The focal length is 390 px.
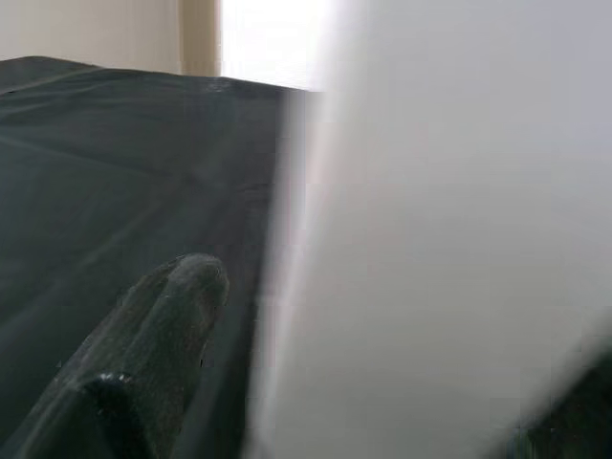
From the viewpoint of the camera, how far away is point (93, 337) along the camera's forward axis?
6.5cm

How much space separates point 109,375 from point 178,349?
15 mm

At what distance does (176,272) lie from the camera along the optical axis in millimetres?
79

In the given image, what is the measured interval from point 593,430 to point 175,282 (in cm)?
7.9

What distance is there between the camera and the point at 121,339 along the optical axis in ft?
0.20

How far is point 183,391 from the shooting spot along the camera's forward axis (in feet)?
0.24

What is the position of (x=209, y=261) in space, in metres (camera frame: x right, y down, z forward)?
(-0.022, 0.008, 0.087)

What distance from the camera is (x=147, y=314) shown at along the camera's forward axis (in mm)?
67

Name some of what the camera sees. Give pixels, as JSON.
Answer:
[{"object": "white panel", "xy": [440, 240]}]

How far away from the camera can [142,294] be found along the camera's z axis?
72 mm

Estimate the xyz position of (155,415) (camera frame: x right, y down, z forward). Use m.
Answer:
(-0.025, 0.032, 0.064)

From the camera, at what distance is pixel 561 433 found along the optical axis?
0.07 meters

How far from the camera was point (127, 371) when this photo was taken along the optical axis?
0.06 meters
